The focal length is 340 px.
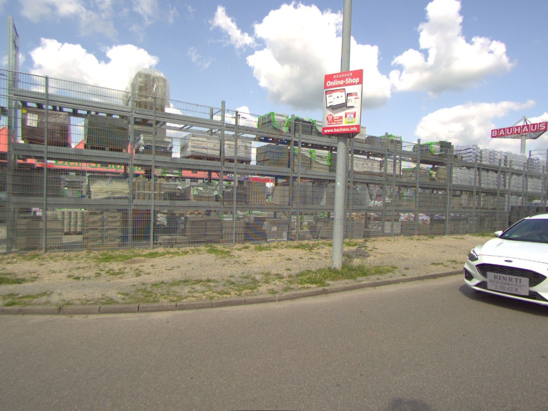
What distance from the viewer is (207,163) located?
10.7 m

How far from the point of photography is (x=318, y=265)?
7.58m

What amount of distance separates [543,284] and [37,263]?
29.7 ft

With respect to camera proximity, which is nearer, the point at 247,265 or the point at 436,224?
the point at 247,265

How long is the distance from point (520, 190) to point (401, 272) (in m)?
18.4

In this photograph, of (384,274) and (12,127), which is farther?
(12,127)

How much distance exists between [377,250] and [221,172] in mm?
5925

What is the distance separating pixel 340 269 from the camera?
693 centimetres

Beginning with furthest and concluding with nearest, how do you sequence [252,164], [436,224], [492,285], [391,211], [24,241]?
[436,224] → [391,211] → [252,164] → [24,241] → [492,285]

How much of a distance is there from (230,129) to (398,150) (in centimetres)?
796

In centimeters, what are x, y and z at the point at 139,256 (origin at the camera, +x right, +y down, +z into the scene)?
(-324, 118, 802)

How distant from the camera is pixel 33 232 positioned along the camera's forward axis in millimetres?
8408

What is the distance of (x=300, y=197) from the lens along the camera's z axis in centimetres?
1223

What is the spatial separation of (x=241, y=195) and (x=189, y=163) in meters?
1.93

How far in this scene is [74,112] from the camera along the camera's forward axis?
31.6 ft

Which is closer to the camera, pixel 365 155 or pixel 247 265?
pixel 247 265

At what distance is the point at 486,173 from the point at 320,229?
1269cm

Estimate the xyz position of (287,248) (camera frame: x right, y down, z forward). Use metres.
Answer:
(0.41, 1.24, 10.16)

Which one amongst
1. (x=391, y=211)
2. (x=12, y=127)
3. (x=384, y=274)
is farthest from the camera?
(x=391, y=211)

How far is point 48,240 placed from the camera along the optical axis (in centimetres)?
857

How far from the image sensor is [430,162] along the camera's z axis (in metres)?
18.8

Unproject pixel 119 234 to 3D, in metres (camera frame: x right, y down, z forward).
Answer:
(-4.13, 0.73, 8.89)

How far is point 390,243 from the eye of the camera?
12034mm
